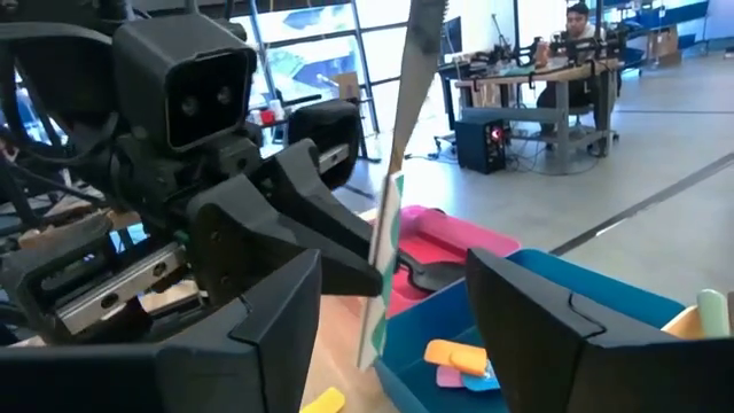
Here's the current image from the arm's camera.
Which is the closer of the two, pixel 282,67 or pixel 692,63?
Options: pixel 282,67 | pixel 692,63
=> pixel 282,67
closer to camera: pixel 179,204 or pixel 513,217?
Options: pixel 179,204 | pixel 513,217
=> pixel 179,204
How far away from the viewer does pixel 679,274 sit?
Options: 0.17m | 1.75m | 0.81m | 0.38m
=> 1.75m
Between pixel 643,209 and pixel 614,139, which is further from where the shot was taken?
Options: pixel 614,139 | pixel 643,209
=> pixel 614,139
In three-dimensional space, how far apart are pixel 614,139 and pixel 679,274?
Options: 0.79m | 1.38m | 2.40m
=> 2.40m
